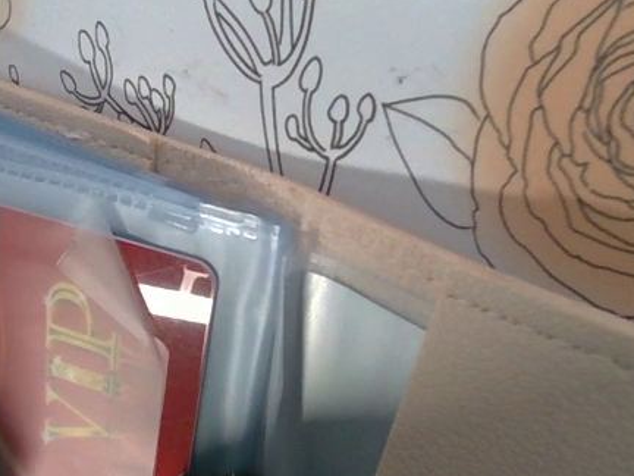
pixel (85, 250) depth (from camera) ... 0.080 meters.
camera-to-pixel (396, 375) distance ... 0.075 meters.
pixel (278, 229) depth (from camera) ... 0.076 meters.
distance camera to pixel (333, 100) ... 0.074 meters.
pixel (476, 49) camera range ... 0.067 meters.
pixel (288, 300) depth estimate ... 0.079 meters.
